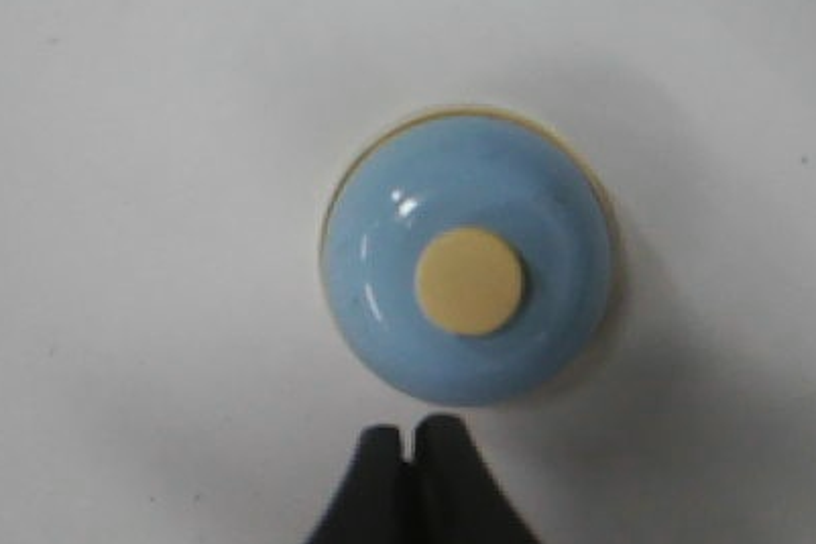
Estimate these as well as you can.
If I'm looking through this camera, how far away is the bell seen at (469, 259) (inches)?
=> about 7.2 inches
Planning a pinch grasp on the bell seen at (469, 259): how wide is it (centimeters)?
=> about 5.9 centimeters
